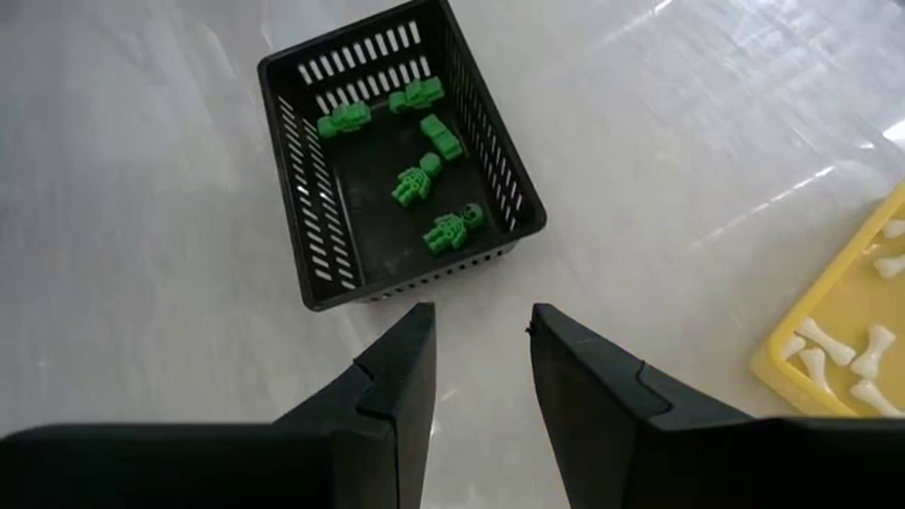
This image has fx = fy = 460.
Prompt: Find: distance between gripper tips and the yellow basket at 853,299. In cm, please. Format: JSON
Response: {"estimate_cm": 20.5}

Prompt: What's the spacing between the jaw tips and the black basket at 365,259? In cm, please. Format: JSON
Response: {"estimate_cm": 16.2}

